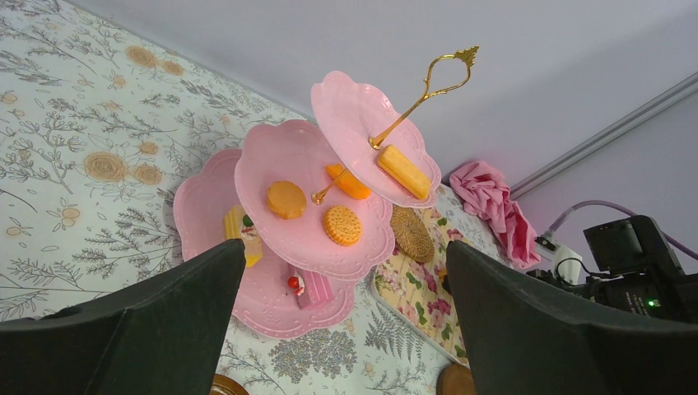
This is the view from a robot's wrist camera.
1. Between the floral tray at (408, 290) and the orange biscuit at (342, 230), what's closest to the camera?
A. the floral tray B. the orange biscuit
B. the orange biscuit
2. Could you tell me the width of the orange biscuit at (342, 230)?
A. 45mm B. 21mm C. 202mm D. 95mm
A. 45mm
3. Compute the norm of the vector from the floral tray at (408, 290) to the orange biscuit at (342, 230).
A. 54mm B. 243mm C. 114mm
B. 243mm
